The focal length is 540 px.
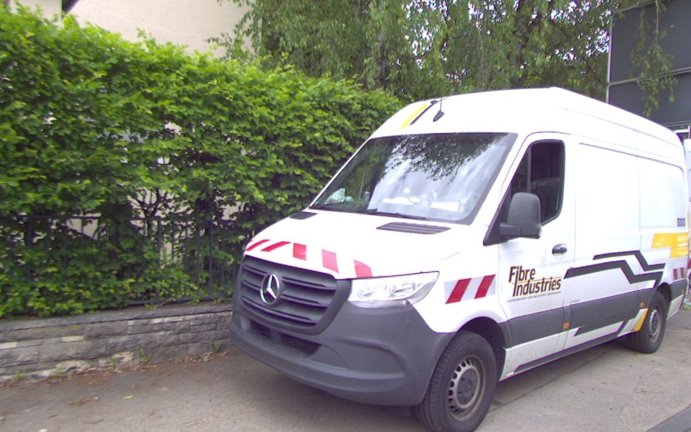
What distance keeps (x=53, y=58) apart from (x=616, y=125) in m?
4.88

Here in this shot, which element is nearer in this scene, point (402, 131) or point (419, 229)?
point (419, 229)

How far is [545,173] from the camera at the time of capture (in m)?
4.81

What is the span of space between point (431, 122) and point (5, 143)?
3265 millimetres

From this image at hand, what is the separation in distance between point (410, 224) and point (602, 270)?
88.0 inches

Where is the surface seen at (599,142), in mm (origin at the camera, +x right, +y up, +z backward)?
(2307, 639, -4938)

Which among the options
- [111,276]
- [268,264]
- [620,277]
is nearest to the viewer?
[268,264]

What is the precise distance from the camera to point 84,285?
4582 millimetres

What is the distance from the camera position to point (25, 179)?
412cm

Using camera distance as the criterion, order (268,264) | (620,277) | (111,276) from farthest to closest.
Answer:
(620,277), (111,276), (268,264)

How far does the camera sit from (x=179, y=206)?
5.76 meters

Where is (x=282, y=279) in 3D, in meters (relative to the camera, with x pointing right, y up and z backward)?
(-0.41, -0.40, -3.57)

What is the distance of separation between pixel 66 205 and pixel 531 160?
387cm

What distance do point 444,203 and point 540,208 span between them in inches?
26.8

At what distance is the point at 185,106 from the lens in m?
4.59

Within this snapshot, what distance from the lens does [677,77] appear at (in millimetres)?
7073

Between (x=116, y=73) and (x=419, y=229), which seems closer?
(x=419, y=229)

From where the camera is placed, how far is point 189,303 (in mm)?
5067

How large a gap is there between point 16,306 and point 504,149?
388 centimetres

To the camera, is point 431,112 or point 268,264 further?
point 431,112

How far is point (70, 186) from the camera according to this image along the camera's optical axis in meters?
4.01

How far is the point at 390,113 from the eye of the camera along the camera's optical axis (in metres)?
5.69

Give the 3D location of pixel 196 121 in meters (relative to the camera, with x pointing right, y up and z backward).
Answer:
(-1.31, 0.80, -4.75)
